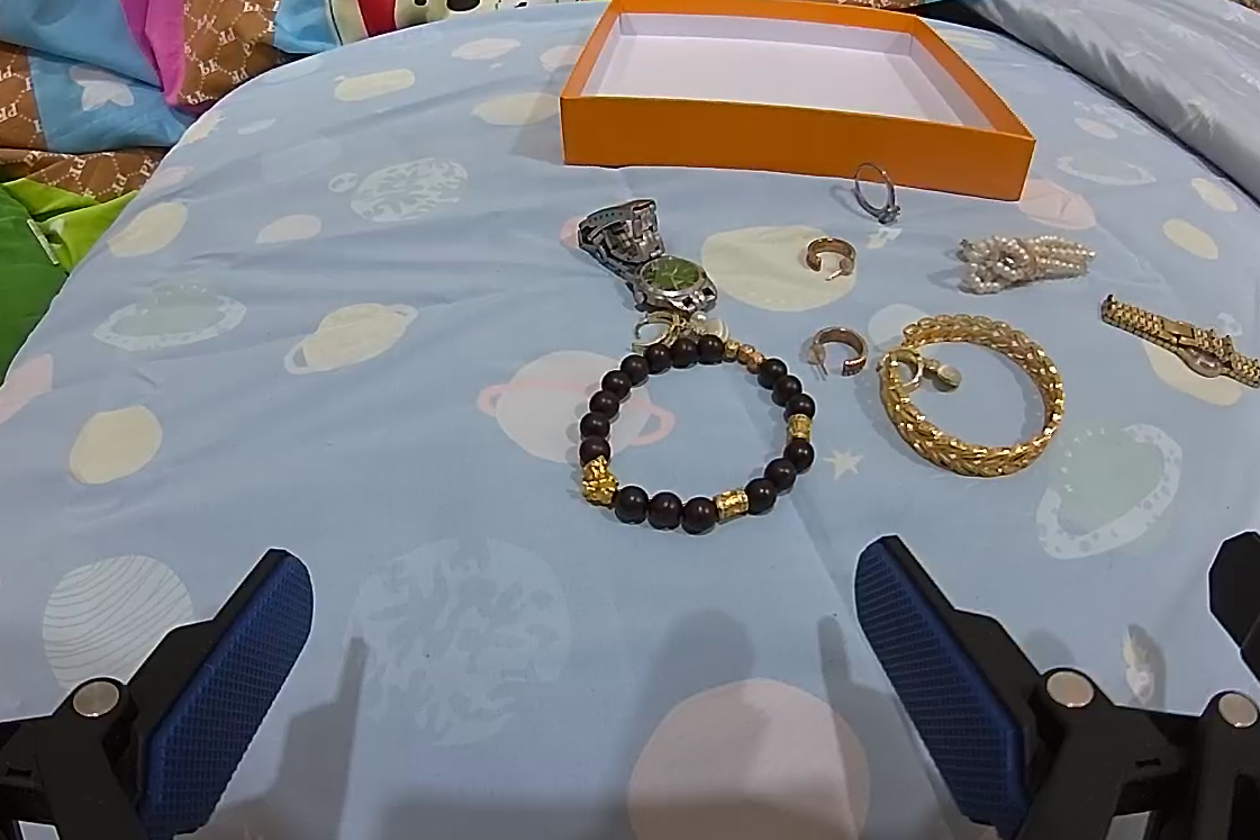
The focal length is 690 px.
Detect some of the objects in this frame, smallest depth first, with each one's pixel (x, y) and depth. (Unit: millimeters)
1. gold bracelet: [902, 369]; 188 mm
2. pearl bracelet: [994, 263]; 209 mm
3. silver watch: [625, 238]; 231 mm

